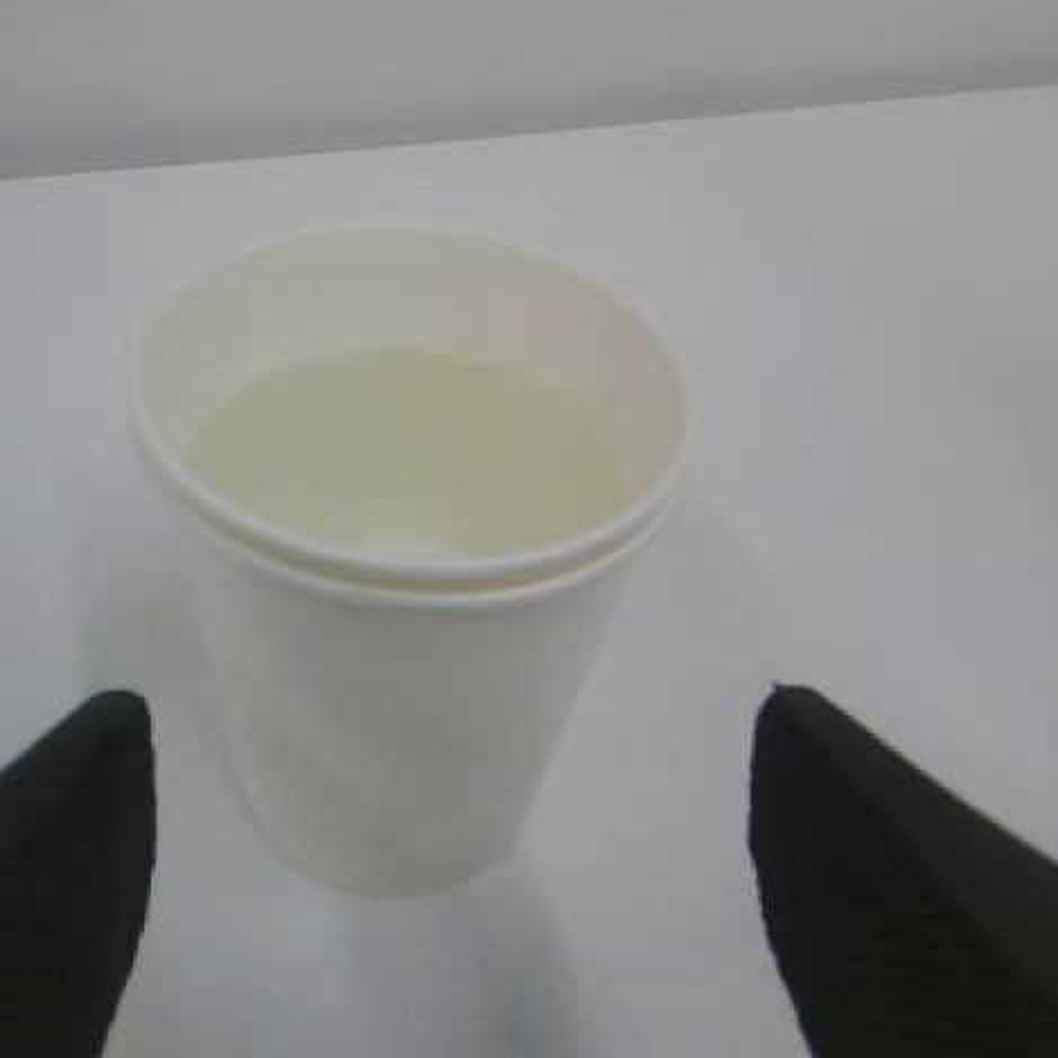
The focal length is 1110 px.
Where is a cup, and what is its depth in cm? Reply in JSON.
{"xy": [395, 680], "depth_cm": 14.2}
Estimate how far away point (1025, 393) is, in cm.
31.5
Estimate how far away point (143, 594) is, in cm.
23.8
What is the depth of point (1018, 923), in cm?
7.1
